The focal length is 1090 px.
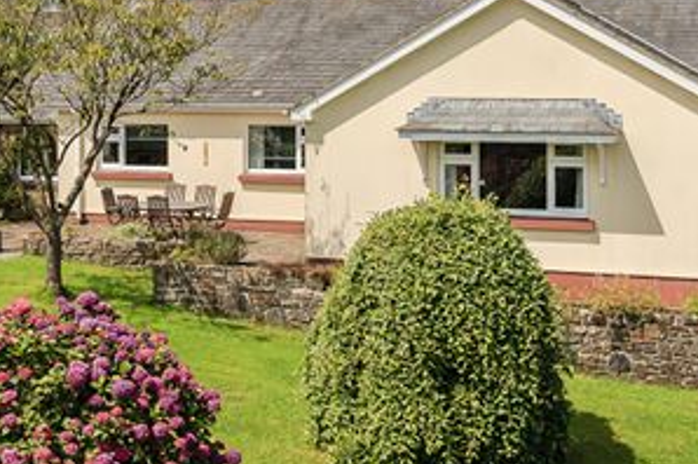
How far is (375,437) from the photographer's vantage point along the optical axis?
1133cm

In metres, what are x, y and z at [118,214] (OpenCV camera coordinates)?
(-5.92, -0.46, 27.64)

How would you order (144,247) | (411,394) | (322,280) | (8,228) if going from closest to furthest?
(411,394)
(322,280)
(144,247)
(8,228)

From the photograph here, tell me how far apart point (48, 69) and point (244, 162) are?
36.5ft

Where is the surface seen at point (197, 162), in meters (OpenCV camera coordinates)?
(-4.21, -1.92, 30.17)

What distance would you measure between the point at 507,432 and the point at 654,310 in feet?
22.8

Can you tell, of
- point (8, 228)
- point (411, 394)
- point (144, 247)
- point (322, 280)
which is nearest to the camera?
point (411, 394)

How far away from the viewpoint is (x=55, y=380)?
25.7 ft

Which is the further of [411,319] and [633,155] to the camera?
[633,155]

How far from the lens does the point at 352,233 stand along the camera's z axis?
76.5 ft

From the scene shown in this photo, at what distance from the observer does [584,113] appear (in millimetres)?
21442

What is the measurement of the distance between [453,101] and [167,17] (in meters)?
6.47

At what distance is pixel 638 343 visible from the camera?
17.4m

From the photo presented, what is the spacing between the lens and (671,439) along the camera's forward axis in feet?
46.5

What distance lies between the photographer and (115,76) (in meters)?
19.0

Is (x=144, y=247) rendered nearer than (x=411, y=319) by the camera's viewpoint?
No

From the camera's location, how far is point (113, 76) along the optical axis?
1900cm

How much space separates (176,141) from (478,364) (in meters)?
20.3

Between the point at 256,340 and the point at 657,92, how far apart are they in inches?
364

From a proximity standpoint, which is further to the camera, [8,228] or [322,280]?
[8,228]

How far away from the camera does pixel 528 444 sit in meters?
11.5

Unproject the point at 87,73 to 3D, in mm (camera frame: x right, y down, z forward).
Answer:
(-4559, -2759, 18881)

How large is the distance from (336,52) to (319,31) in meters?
1.35
